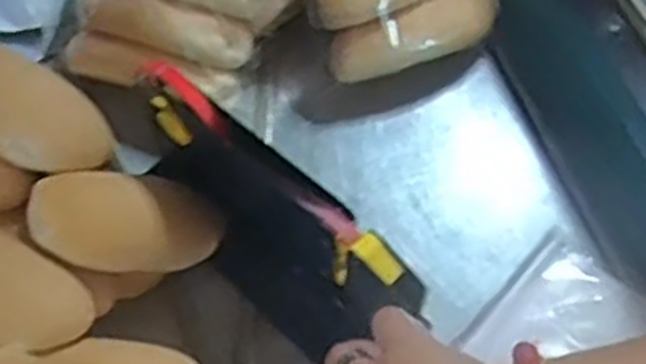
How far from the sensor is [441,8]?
62.3 centimetres

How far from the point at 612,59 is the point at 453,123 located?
115 millimetres

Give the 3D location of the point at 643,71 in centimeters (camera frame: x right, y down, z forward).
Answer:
(19.7, -6.8, 56.7)

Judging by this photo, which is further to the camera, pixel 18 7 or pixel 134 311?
pixel 18 7

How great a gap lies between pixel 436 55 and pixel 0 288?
1.056 ft

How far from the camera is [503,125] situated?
0.641 meters

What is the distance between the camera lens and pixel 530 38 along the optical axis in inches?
24.96

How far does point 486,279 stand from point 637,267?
0.094 meters

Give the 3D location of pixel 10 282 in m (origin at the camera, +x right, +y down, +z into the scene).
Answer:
(-0.171, 0.055, 0.496)

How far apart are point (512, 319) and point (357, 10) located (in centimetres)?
22.4

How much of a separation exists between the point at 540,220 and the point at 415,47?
0.467ft

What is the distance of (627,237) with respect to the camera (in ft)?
1.918

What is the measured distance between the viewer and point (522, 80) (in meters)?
0.652

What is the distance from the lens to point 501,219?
0.612m

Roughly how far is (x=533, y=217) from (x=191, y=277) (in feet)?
0.755

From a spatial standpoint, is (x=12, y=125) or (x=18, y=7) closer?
(x=12, y=125)

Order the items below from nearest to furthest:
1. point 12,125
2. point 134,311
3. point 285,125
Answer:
1. point 12,125
2. point 134,311
3. point 285,125

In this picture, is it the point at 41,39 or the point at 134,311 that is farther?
the point at 41,39

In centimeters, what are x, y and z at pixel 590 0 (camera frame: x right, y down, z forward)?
(17.0, -11.5, 58.6)

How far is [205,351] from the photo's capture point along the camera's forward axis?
577mm

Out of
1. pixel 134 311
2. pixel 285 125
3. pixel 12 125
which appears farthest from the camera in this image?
pixel 285 125

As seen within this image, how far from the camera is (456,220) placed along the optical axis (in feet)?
2.008

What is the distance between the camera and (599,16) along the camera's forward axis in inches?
22.89
